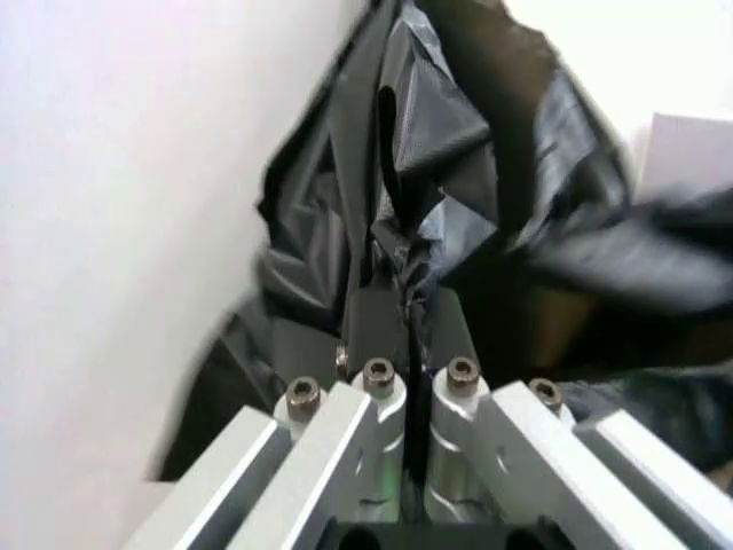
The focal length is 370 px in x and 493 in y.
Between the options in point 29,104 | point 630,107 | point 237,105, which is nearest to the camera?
point 29,104

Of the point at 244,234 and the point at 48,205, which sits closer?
the point at 48,205

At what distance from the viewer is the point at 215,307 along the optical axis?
12.77 inches

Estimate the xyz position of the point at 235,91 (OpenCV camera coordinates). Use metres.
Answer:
(-0.101, -0.109, 0.287)

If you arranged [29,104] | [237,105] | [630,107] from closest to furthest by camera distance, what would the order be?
[29,104]
[237,105]
[630,107]

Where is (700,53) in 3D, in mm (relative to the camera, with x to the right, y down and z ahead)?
(560, -280, 617)

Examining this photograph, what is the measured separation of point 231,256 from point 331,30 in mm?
167

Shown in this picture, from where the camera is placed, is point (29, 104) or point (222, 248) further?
point (222, 248)

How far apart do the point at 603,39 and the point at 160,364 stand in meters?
0.596

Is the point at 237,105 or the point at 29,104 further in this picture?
the point at 237,105

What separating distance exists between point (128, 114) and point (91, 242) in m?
0.075

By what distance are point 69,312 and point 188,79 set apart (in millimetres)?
156

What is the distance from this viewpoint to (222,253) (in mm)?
315

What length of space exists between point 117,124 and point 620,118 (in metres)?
0.639

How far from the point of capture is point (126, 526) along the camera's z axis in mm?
334

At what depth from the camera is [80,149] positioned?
0.248m

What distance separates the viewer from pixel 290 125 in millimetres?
316

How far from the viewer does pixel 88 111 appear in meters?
0.246

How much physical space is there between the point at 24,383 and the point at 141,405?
78 millimetres

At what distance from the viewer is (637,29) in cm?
51.8

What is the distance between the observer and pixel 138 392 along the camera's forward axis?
1.016ft

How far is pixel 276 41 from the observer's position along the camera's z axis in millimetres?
293

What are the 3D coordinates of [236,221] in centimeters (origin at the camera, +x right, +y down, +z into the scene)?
(-10.9, -3.5, 31.4)
